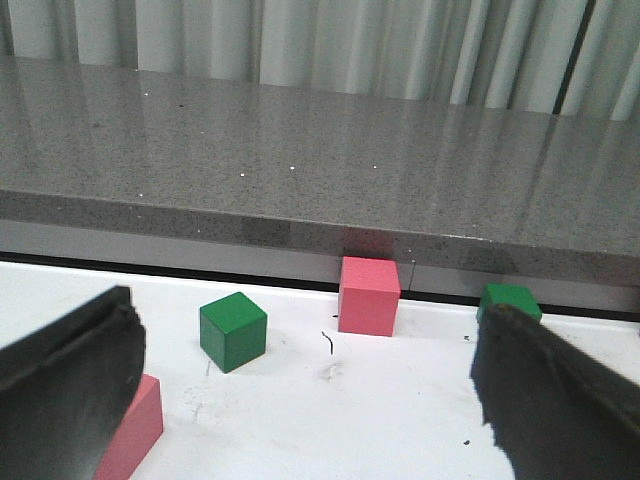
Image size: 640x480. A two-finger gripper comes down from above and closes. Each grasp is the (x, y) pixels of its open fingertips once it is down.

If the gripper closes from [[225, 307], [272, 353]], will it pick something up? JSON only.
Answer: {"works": true}

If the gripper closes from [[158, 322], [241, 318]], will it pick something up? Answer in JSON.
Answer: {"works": false, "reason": "finger_hits_object"}

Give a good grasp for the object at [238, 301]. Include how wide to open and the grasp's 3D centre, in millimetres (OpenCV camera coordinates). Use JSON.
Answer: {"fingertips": [[190, 339], [273, 332]], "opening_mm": 81, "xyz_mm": [-87, 116, 485]}

